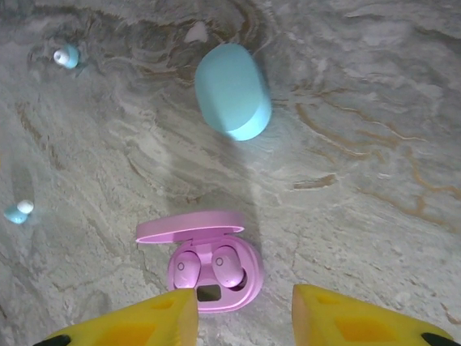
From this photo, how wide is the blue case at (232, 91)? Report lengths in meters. 0.041 m
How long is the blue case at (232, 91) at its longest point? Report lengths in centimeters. 6.0 cm
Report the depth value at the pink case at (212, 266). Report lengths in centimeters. 16.9 cm
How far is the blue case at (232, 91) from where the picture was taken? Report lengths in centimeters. 18.2 cm
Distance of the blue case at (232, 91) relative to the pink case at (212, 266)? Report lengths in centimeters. 9.9 cm
